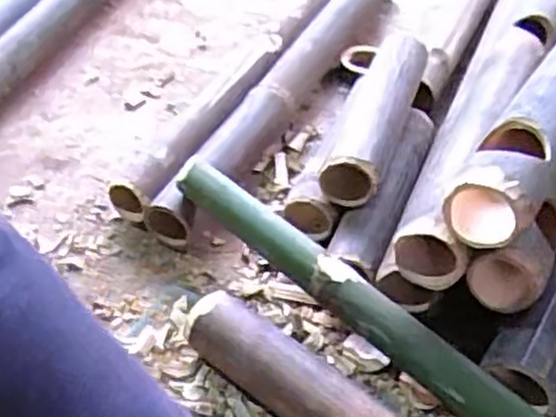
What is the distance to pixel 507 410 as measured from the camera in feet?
1.74

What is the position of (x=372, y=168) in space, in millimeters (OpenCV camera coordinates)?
(89, -36, 675)

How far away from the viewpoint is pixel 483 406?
544 millimetres

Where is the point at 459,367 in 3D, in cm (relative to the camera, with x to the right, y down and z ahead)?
(14.6, 12.8, 55.3)

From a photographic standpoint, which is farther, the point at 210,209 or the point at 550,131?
the point at 210,209

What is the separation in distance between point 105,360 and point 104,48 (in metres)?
0.84

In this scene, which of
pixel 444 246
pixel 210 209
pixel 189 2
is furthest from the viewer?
pixel 189 2

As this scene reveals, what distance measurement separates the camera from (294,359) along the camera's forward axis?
1.871 ft

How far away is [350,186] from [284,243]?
0.10 m

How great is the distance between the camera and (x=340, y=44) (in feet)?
3.25

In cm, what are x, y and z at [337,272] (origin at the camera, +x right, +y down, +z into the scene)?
(5.3, 5.6, 61.8)

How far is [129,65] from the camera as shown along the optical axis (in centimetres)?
97.3

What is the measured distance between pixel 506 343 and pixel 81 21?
73.4 centimetres

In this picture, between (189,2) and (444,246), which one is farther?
(189,2)

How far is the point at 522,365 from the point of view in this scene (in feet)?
1.84

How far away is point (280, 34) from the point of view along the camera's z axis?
3.195 feet

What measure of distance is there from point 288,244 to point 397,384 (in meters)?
0.16

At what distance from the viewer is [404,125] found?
0.77 m

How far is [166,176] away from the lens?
725mm

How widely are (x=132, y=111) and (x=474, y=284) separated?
0.49m

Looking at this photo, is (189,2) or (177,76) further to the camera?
(189,2)

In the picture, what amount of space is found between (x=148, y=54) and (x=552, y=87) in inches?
22.10

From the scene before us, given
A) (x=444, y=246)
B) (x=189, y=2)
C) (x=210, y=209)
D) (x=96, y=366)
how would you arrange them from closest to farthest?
1. (x=96, y=366)
2. (x=444, y=246)
3. (x=210, y=209)
4. (x=189, y=2)
